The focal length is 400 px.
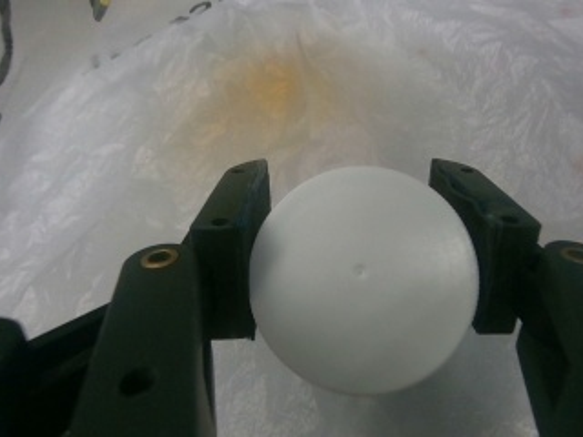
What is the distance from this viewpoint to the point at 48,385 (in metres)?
0.07

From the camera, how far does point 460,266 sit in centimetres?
7.7

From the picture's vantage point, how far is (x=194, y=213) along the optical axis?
17.0cm

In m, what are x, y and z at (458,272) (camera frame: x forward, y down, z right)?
(0.077, 0.011, 0.034)

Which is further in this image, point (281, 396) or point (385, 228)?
point (281, 396)

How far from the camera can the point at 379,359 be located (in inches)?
2.95

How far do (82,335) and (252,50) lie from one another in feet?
0.62

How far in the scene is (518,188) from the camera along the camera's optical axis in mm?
138

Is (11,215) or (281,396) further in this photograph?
(11,215)

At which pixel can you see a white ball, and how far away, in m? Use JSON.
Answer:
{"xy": [363, 277], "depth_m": 0.080}

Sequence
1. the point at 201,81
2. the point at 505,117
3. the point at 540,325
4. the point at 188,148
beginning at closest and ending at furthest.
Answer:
the point at 540,325 < the point at 505,117 < the point at 188,148 < the point at 201,81

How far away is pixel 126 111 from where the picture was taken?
0.22m

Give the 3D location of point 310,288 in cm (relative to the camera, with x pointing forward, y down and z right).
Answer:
(8.2, 1.4, 0.4)

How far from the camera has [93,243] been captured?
0.18m

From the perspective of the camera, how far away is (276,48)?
0.22 m

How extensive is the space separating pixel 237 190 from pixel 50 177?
0.15m

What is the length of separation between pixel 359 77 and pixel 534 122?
0.08 m
